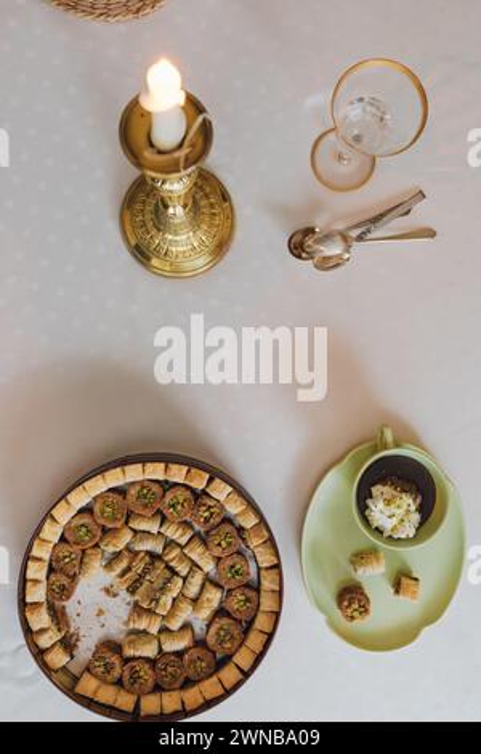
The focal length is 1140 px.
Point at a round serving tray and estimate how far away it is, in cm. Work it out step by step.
Pixel: (66, 674)
Opposite edges: (92, 709), (194, 459)
Size in pixels = √((194 − 92)² + (709 − 459)²) = 270 px
Physical size ≈ 25.2 cm
Distance = focal length × physical size ÷ size in pixels = 1140 × 25.2 ÷ 270 = 106.4 cm
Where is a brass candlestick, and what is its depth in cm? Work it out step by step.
Pixel: (173, 198)
Opposite edges: (137, 98), (188, 276)
Size in pixels = √((188 − 137)² + (276 − 98)²) = 185 px
Physical size ≈ 17.2 cm
Distance = focal length × physical size ÷ size in pixels = 1140 × 17.2 ÷ 185 = 106.0 cm
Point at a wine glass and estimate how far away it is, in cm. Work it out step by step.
Pixel: (369, 122)
Opposite edges: (324, 185), (408, 68)
Size in pixels = √((408 − 324)² + (185 − 68)²) = 144 px
Physical size ≈ 13.2 cm
Distance = focal length × physical size ÷ size in pixels = 1140 × 13.2 ÷ 144 = 104.5 cm
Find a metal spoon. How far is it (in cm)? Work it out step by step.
Pixel: (348, 231)
Opposite edges: (291, 252), (425, 198)
Size in pixels = √((425 − 291)² + (252 − 198)²) = 144 px
Physical size ≈ 13.5 cm
Distance = focal length × physical size ÷ size in pixels = 1140 × 13.5 ÷ 144 = 106.9 cm
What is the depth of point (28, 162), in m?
1.072
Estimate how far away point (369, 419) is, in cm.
108.6
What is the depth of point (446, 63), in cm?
107.5
